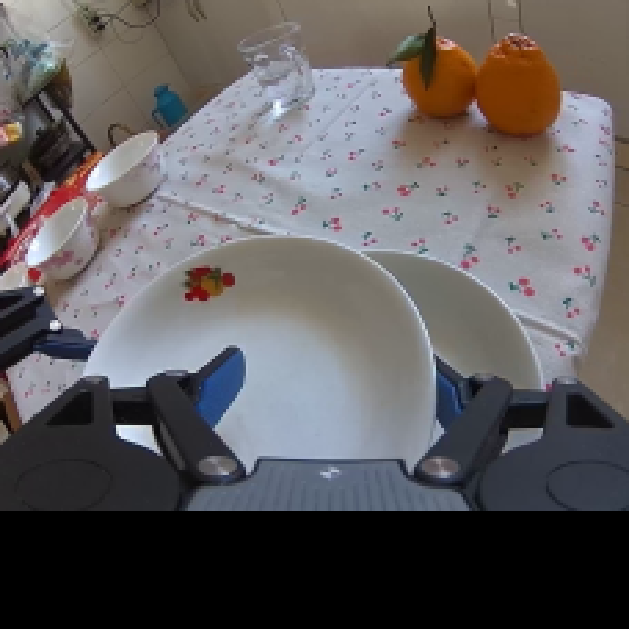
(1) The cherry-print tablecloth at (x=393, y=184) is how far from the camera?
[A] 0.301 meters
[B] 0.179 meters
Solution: A
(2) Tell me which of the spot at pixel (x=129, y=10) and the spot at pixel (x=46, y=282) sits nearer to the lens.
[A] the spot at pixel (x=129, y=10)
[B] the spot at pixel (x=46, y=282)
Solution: B
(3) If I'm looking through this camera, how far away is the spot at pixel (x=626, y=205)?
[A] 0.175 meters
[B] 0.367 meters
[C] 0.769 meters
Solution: C
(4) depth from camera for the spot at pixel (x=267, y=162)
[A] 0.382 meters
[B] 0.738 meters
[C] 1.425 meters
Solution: A
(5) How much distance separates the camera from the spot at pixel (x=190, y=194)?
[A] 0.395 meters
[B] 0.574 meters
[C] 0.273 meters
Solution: A
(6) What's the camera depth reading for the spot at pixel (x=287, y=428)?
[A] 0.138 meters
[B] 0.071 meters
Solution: A
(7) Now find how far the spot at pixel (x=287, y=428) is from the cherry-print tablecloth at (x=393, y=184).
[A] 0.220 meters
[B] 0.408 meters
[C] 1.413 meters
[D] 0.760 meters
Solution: A
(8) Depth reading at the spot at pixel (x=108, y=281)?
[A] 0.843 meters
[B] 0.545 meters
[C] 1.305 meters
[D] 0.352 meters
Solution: D
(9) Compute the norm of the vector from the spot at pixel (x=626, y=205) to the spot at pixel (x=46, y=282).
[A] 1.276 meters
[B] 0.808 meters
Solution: A
